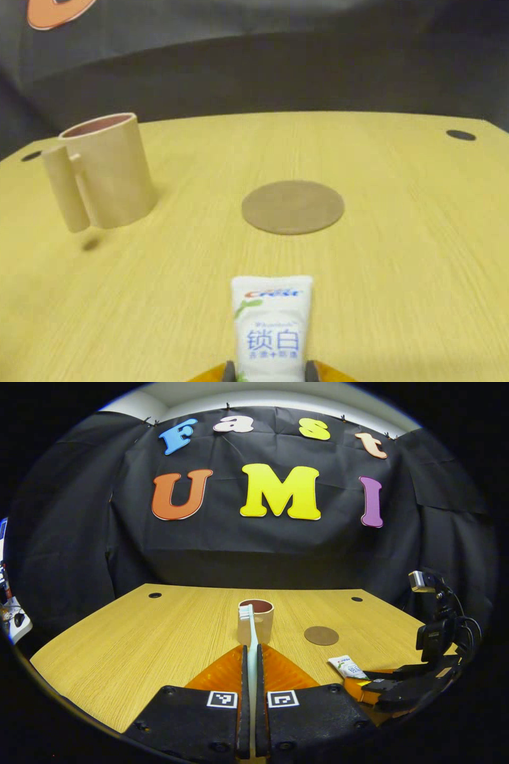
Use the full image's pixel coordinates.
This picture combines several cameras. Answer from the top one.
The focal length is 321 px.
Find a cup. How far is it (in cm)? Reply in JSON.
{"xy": [102, 170], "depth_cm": 24.9}
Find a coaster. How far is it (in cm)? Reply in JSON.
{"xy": [291, 206], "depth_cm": 29.1}
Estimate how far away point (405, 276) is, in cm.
20.5
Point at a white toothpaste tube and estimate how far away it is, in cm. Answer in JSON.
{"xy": [270, 328], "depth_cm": 14.3}
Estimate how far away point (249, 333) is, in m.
0.142
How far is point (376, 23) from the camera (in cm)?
45.7
